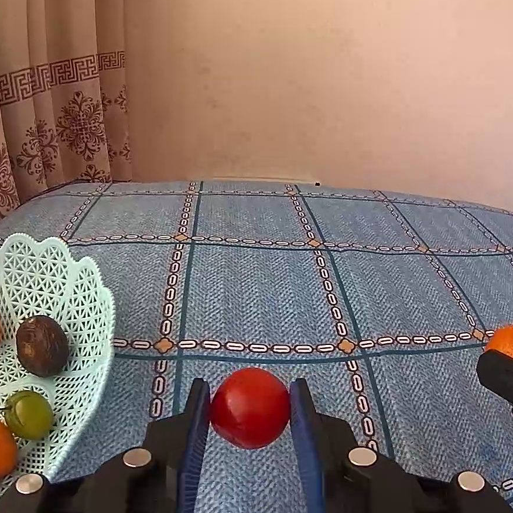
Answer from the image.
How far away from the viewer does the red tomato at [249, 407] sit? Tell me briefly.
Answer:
That's 0.114 m.
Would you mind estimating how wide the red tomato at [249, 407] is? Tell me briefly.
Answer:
Just about 0.027 m.
